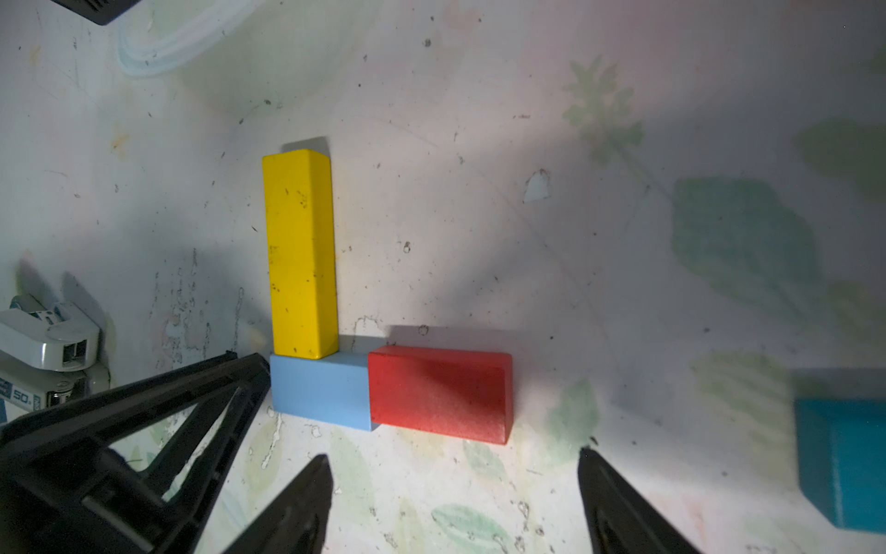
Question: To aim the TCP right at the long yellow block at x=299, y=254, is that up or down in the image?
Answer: up

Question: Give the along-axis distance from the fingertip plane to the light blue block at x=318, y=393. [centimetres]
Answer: approximately 4.6 cm

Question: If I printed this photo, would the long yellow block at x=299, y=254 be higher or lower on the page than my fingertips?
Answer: higher

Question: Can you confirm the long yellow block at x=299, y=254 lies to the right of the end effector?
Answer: no

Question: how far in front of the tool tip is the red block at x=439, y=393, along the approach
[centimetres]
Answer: approximately 2.9 cm

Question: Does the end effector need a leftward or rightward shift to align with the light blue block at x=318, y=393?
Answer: left

